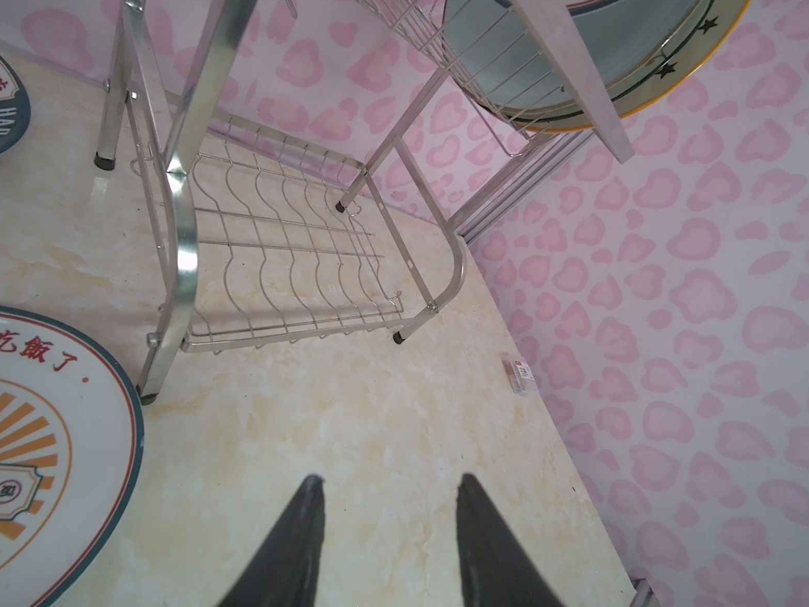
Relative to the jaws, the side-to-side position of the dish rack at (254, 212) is 16.6 centimeters to the left.
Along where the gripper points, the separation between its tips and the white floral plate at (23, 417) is 10.3 centimeters.
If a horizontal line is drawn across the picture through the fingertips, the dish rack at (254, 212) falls above it.
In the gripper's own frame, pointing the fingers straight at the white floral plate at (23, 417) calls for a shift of 22.6 centimeters to the left and 7.3 centimeters down.
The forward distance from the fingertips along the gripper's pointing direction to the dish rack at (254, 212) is 38.3 centimeters.
